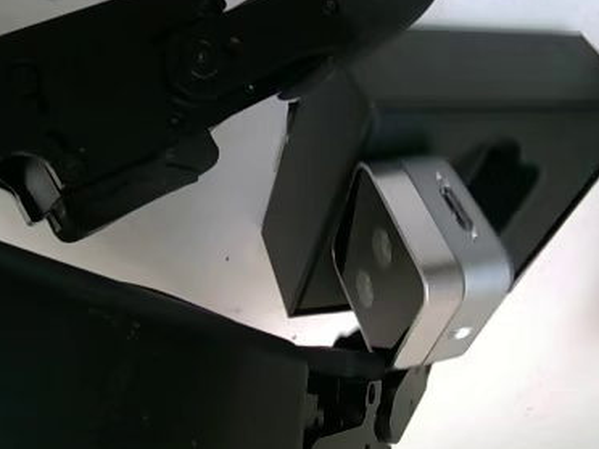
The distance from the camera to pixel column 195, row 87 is 3.4 in.
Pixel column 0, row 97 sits 2.9 in from the camera.
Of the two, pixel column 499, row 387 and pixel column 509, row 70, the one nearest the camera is pixel column 509, row 70.
